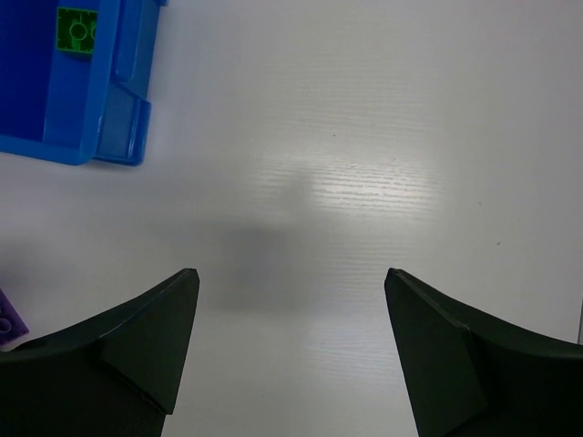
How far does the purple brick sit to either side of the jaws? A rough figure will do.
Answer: Left by 0.24 metres.
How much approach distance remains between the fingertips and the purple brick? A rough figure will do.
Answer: Approx. 0.05 metres.
